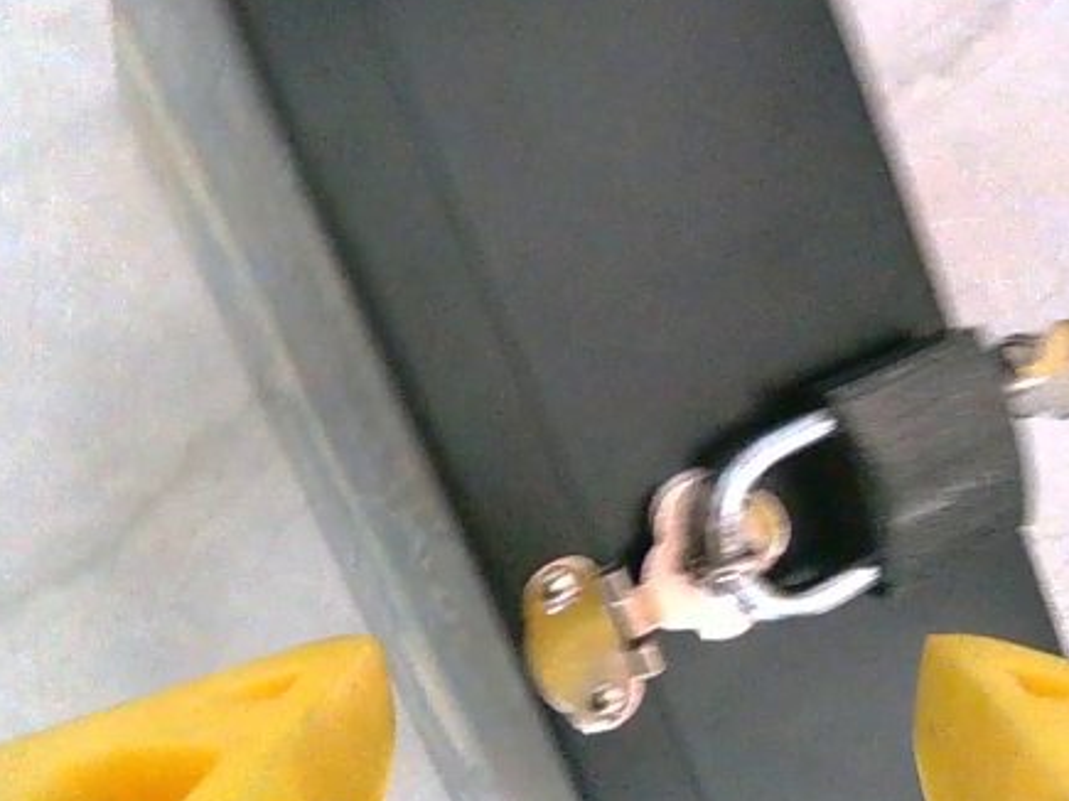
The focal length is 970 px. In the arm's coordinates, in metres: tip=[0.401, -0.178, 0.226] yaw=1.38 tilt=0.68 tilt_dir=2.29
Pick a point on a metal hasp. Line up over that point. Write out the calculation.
Metal hasp: pixel (588, 627)
Going straight down, the gripper lands at: (555, 625)
Offset right in the picture ≈ 0.003 m
Offset up in the picture ≈ 0.000 m
Picture right, in the arm's axes = (cos(yaw), sin(yaw)) = (cos(1.38), sin(1.38)) = (0.190, 0.982)
Picture up, in the arm's axes = (-sin(yaw), cos(yaw)) = (-0.982, 0.190)
Move = offset right × picture right + offset up × picture up = 0.003 × (0.190, 0.982) + 0.000 × (-0.982, 0.190) = (0.001, 0.003) m
New position = tip + move = (0.401, -0.178) + (0.001, 0.003) = (0.402, -0.175) m
Distance to move = √(0.001² + 0.003²) = 0.003 m
Already lined up (within 0.02 m)? 0.003 < 0.02, so yes
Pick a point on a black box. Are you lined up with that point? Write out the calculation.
Black box: pixel (563, 99)
Going straight down, the gripper lands at: (555, 625)
Offset right in the picture ≈ 0.001 m
Offset up in the picture ≈ 0.066 m
Picture right, in the arm's axes = (cos(yaw), sin(yaw)) = (cos(1.38), sin(1.38)) = (0.190, 0.982)
Picture up, in the arm's axes = (-sin(yaw), cos(yaw)) = (-0.982, 0.190)
Move = offset right × picture right + offset up × picture up = 0.001 × (0.190, 0.982) + 0.066 × (-0.982, 0.190) = (-0.065, 0.014) m
New position = tip + move = (0.401, -0.178) + (-0.065, 0.014) = (0.336, -0.164) m
Distance to move = √((-0.065)² + 0.014²) = 0.066 m
Lined up (within 0.02 m)? 0.066 ≥ 0.02, so no
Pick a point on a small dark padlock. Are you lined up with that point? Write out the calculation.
Small dark padlock: pixel (927, 448)
Going straight down, the gripper lands at: (555, 625)
Offset right in the picture ≈ 0.051 m
Offset up in the picture ≈ 0.020 m
Picture right, in the arm's axes = (cos(yaw), sin(yaw)) = (cos(1.38), sin(1.38)) = (0.190, 0.982)
Picture up, in the arm's axes = (-sin(yaw), cos(yaw)) = (-0.982, 0.190)
Move = offset right × picture right + offset up × picture up = 0.051 × (0.190, 0.982) + 0.020 × (-0.982, 0.190) = (-0.010, 0.054) m
New position = tip + move = (0.401, -0.178) + (-0.010, 0.054) = (0.391, -0.124) m
Distance to move = √((-0.010)² + 0.054²) = 0.055 m
Lined up (within 0.02 m)? 0.055 ≥ 0.02, so no
